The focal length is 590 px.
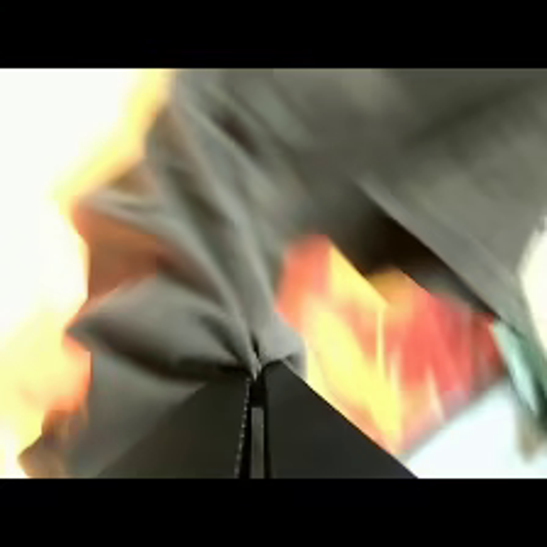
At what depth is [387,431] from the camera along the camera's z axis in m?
0.690

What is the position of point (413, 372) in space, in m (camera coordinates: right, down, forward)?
(0.199, 0.113, 0.739)

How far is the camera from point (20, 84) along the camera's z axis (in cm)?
47.3

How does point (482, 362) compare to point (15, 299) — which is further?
point (482, 362)

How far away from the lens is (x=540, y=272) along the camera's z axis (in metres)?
0.847

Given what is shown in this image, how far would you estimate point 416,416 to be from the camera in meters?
0.723

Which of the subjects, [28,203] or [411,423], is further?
[411,423]

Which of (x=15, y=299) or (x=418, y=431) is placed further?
(x=418, y=431)

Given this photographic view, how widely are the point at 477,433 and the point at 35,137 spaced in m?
0.639

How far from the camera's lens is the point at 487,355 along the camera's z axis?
0.832 metres

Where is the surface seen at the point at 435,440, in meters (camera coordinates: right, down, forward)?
(0.223, 0.196, 0.727)

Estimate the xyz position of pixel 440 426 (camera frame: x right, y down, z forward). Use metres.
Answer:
(0.234, 0.182, 0.741)

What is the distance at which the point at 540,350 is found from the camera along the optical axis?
2.763ft

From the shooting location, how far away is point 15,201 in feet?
1.538

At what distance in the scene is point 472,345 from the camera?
819mm

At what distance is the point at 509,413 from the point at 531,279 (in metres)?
0.194

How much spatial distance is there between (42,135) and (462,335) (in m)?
0.598

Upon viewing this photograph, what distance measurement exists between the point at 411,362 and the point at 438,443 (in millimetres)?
104

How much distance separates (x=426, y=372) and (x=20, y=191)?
1.740 feet

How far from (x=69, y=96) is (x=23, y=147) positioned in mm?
65

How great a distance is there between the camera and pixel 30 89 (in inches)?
18.81
